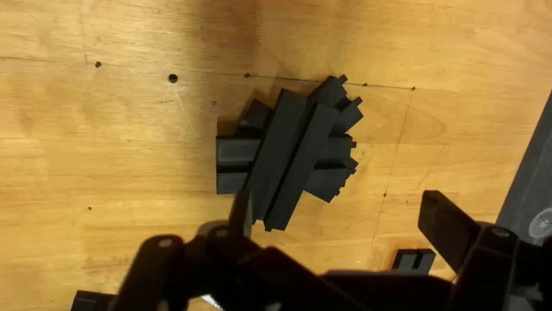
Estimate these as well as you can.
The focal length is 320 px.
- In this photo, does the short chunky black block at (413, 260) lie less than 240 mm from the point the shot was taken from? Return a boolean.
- False
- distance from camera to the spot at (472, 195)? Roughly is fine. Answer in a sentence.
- Looking through the camera, the spot at (472, 195) is about 497 mm away.
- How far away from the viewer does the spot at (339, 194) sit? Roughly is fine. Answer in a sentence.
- From the viewpoint of this photo, the spot at (339, 194) is 436 mm away.
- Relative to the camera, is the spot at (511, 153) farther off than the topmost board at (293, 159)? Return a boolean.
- True
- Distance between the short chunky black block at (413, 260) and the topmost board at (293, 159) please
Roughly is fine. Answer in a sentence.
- The Euclidean distance from the short chunky black block at (413, 260) to the topmost board at (293, 159) measures 305 mm.
